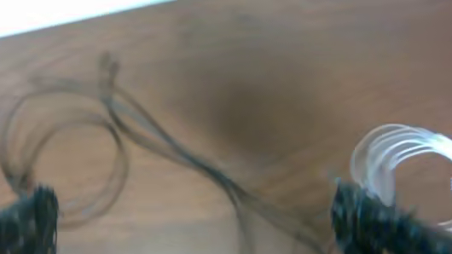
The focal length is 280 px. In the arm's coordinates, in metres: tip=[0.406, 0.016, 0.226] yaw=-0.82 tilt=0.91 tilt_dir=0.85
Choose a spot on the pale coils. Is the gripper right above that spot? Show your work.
Pale coils: pixel (400, 151)
Where the gripper would land: (215, 240)
Offset right in the picture ≈ 0.214 m
Offset up in the picture ≈ 0.092 m
Picture right, in the arm's axes = (cos(yaw), sin(yaw)) = (cos(-0.82), sin(-0.82)) = (0.682, -0.731)
Picture up, in the arm's axes = (-sin(yaw), cos(yaw)) = (0.731, 0.682)
Move = offset right × picture right + offset up × picture up = 0.214 × (0.682, -0.731) + 0.092 × (0.731, 0.682) = (0.213, -0.094) m
Target = tip + move = (0.406, 0.016) + (0.213, -0.094) = (0.619, -0.078) m
Distance to move = √(0.213² + (-0.094)²) = 0.233 m
Lined up (within 0.02 m)? 0.233 ≥ 0.02, so no
